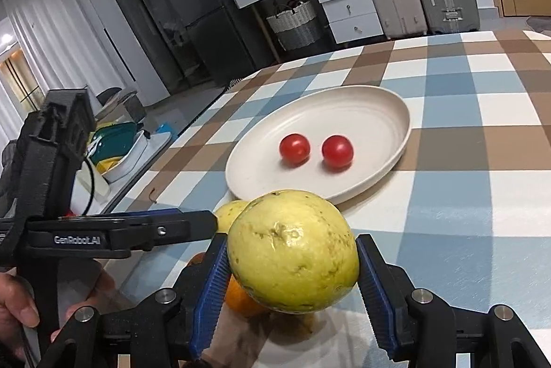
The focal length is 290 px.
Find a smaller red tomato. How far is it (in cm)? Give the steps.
Position in the image: (293, 147)
Edge pixels: (282, 157), (308, 140)
Apparent size = √((308 − 282)² + (157 − 140)²) = 31 px
True size ≈ 3.1 cm
Depth = focal length × true size / apparent size = 290 × 3.1 / 31 = 29.0 cm
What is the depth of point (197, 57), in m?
2.591
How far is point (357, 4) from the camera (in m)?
1.588
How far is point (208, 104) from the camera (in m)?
2.271
